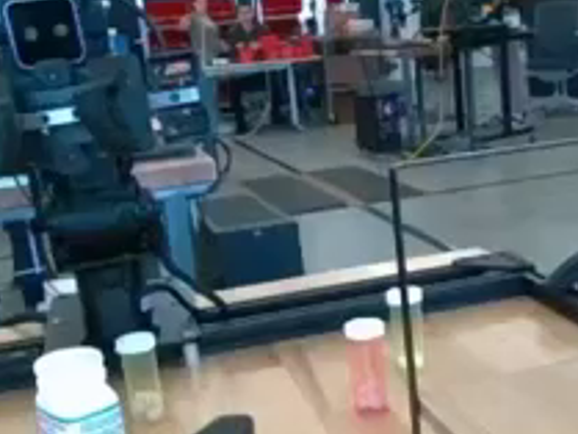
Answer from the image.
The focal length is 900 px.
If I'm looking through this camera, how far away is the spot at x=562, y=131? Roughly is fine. 502 cm
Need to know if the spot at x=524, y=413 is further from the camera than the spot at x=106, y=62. No
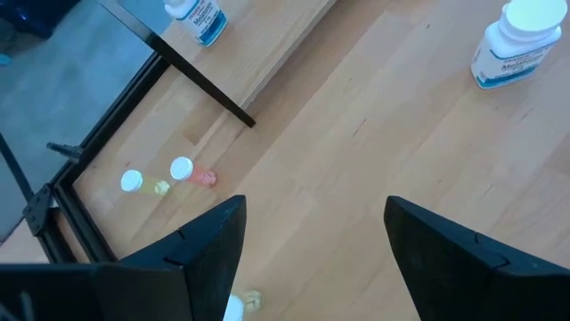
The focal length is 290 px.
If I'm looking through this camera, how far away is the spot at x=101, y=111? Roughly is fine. 175 cm
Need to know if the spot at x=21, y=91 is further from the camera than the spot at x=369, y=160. Yes
